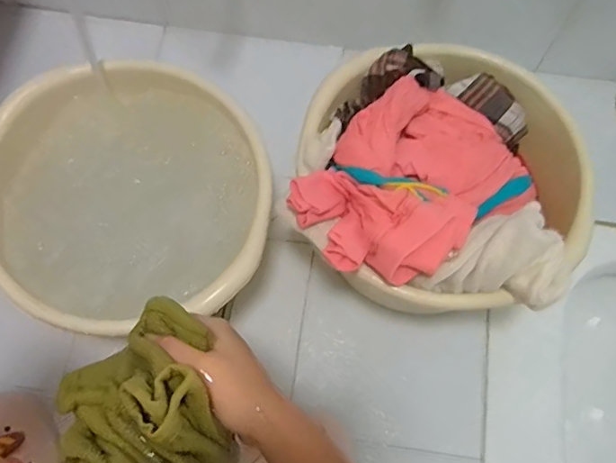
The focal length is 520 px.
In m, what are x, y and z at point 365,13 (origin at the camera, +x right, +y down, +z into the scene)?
(0.080, -0.302, 0.739)

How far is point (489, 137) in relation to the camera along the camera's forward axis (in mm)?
615

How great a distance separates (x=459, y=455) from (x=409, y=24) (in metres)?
0.589

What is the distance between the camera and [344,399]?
2.220 feet

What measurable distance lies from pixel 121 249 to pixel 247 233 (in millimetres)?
149

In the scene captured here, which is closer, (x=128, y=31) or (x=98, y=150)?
(x=98, y=150)

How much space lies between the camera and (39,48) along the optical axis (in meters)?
0.934

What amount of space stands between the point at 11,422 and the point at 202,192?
13.70 inches

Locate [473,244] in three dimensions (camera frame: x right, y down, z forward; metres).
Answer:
(0.167, 0.014, 0.526)

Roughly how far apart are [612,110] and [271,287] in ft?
2.036

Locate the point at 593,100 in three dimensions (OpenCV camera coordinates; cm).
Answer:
(46.2, -21.1, 85.8)

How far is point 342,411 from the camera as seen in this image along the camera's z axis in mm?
672

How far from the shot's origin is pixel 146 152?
66.3 centimetres

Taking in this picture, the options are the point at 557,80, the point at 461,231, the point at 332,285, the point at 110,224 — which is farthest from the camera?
the point at 557,80

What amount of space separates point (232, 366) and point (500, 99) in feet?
1.566

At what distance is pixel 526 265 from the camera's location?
1.661 feet

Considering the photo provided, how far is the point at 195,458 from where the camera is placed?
29.7cm

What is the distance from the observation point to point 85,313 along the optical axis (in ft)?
1.817

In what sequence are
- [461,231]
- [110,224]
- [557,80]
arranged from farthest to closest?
[557,80] → [110,224] → [461,231]

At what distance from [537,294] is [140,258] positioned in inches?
16.59

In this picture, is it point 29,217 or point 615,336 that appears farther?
point 615,336

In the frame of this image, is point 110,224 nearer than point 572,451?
Yes

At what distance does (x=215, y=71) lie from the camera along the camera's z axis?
898mm
